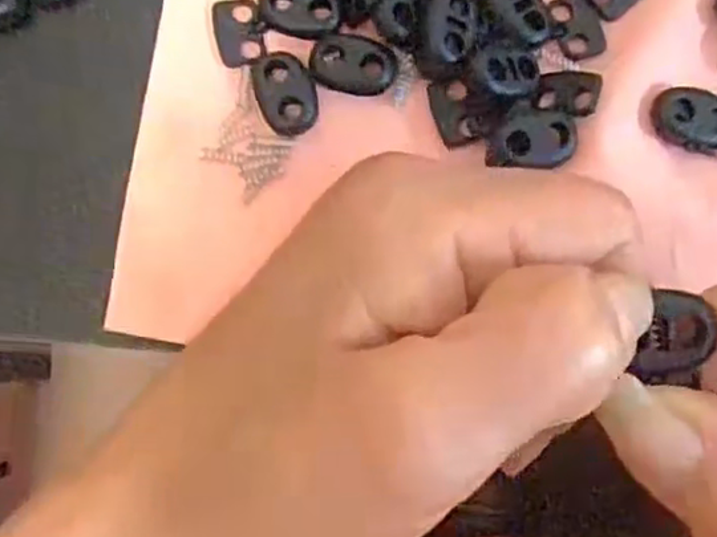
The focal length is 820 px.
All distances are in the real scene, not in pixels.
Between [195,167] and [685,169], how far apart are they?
124 millimetres

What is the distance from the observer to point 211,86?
0.688ft

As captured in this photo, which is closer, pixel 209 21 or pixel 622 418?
pixel 622 418

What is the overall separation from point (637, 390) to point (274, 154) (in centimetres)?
10.9

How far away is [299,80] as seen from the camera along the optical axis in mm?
209

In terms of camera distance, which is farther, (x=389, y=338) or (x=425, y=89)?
(x=425, y=89)

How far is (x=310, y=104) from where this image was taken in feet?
0.68

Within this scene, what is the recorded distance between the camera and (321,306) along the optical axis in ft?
0.43

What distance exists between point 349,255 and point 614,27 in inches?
4.63

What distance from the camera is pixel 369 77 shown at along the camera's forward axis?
0.21m

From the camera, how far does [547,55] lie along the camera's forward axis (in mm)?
208

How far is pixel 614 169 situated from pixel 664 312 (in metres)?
0.07

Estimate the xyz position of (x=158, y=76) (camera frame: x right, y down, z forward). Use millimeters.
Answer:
(-50, -49, 207)

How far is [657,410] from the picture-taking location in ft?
0.46

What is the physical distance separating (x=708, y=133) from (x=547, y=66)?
0.04 metres

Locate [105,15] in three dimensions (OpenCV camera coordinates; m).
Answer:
(-0.067, -0.067, 0.217)

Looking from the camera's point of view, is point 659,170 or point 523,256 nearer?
point 523,256

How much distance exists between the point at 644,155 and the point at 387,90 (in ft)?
0.22

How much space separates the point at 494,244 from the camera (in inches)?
5.30

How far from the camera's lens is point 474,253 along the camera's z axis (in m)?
0.13

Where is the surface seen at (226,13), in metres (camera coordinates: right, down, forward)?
(-0.034, -0.066, 0.211)
